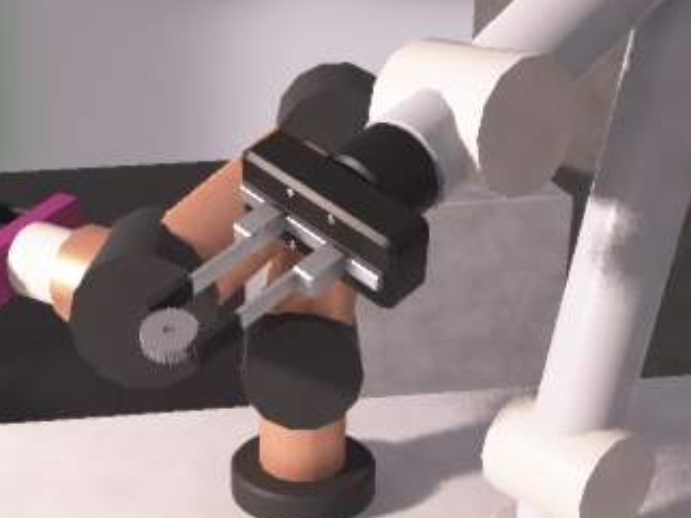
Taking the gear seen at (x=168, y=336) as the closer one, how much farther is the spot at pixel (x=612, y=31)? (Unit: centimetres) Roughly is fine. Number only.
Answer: 15
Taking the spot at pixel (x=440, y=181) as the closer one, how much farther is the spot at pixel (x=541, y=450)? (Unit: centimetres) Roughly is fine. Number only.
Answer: 18
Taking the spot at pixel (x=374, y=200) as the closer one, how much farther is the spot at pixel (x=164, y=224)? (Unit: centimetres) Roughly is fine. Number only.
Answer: 18
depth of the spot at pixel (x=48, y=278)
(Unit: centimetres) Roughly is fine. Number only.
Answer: 83
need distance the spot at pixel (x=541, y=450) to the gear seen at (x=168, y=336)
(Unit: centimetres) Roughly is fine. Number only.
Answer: 38
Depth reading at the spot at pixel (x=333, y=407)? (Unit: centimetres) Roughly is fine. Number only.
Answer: 94
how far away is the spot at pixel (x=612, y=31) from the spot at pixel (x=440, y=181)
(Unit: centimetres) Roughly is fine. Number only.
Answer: 17
